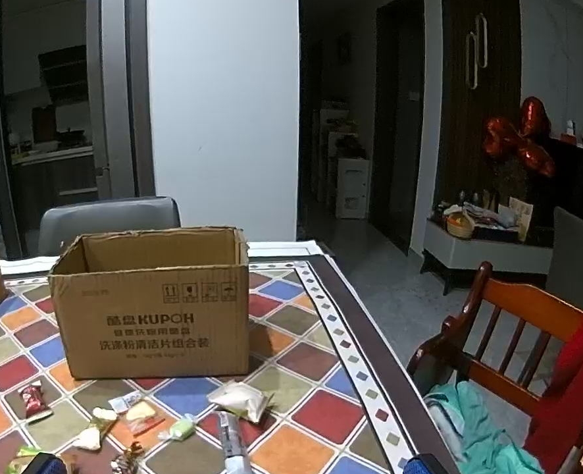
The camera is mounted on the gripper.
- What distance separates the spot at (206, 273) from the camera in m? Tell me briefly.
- Estimated at 0.43 meters.
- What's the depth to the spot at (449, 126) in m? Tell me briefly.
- I'd estimate 2.50 meters.
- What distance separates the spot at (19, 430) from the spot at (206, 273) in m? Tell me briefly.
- They're about 0.29 meters apart.
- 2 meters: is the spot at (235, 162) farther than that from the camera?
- No
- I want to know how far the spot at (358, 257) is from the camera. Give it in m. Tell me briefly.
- It's roughly 2.96 meters from the lens.
